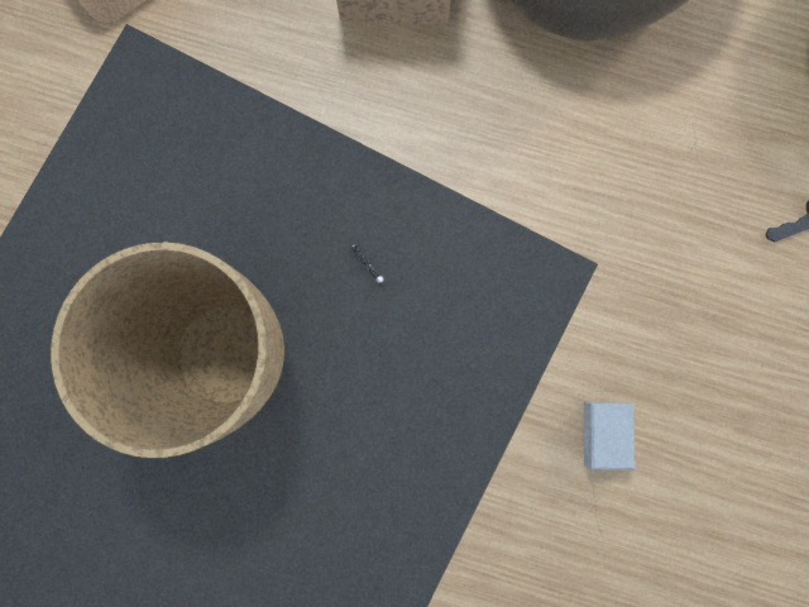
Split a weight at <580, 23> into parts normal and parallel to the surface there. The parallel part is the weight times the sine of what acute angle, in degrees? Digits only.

79

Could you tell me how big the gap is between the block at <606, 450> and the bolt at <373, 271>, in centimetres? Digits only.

12.3

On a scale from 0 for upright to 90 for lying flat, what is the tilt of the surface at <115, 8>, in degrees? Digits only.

0

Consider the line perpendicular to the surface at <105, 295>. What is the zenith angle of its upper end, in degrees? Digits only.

88

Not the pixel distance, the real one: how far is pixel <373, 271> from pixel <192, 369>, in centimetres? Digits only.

10.7

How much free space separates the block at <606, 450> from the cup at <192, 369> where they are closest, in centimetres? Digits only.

15.5

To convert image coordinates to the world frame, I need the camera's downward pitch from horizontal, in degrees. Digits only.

84

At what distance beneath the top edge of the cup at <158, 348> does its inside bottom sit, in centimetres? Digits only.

9.5

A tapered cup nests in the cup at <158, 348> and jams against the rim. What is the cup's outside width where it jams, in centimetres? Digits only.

7.5

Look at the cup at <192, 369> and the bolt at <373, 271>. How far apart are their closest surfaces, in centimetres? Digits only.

5.7

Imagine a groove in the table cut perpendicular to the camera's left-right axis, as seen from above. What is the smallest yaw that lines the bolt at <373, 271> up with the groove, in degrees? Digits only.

39

